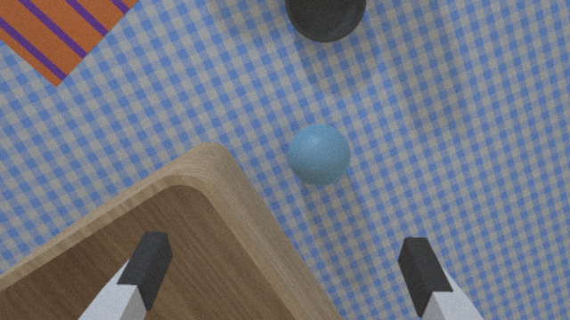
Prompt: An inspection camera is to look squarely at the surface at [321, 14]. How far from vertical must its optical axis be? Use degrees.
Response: 0 degrees

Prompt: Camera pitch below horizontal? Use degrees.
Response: 77 degrees

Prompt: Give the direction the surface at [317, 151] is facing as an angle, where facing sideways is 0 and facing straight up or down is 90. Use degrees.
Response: 67 degrees

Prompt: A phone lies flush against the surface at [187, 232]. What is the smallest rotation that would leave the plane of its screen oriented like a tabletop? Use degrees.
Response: 0 degrees

